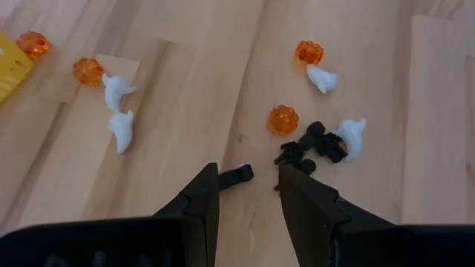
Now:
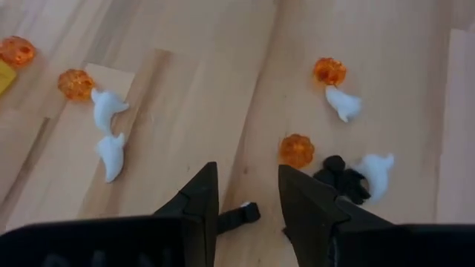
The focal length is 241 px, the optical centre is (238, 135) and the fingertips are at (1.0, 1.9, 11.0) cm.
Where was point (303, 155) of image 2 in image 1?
[290, 123]
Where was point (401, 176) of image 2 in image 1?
[374, 137]
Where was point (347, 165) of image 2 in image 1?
[327, 129]
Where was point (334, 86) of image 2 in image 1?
[314, 64]
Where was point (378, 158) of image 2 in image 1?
[353, 122]
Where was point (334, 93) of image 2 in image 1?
[314, 70]
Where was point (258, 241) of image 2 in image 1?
[253, 197]
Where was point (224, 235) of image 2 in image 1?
[223, 193]
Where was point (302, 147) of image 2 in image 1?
[288, 116]
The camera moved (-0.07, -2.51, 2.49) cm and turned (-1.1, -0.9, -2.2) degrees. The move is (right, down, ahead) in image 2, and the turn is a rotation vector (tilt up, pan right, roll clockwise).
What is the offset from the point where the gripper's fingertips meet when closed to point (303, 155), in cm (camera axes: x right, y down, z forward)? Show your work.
Same point in image 1: (290, 123)
Lens distortion: small
With the camera's turn undone = (290, 123) rotated by (1.1, 0.9, 2.2) degrees = (295, 120)
Shift in y = 120 - 155 = -35 px
Pixels from centre = 120 - 135 = -15 px
Depth = (focal length * move down - pixels from centre * move ahead) / shift = (241 * (-2.51) - (-15) * 2.49) / (-35) = (-604.91 - (-37.35)) / (-35) = -567.56 / (-35) = 16.2 cm
Right of the camera = (x - centre x) * depth / focal length = (303 - 238) * 16.2 / 241 = 4.4 cm
Down from the camera = (y - centre y) * depth / focal length = (155 - 135) * 16.2 / 241 = 1.3 cm
From the fingertips = (right, down, depth) - fingertips = (4.4, 1.3, 16.2) - (1.0, 1.9, 11.0) = (3.4, -0.6, 5.2) cm
Is that point where the fingertips would close? no
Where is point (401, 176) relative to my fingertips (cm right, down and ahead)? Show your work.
Same point in image 1: (374, 137)
Lens distortion: small
With the camera's turn undone = (374, 137) rotated by (1.1, 0.9, 2.2) degrees = (379, 138)
Shift in y = 138 - 176 = -38 px
Pixels from centre = 138 - 135 = 3 px
Depth = (focal length * move down - pixels from centre * move ahead) / shift = (241 * (-2.51) - 3 * 2.49) / (-38) = (-604.91 - 7.47) / (-38) = -612.38 / (-38) = 16.1 cm
Right of the camera = (x - centre x) * depth / focal length = (401 - 238) * 16.1 / 241 = 10.9 cm
Down from the camera = (y - centre y) * depth / focal length = (176 - 135) * 16.1 / 241 = 2.7 cm
From the fingertips = (right, down, depth) - fingertips = (10.9, 2.7, 16.1) - (1.0, 1.9, 11.0) = (9.9, 0.8, 5.1) cm
Is that point where the fingertips would close? no
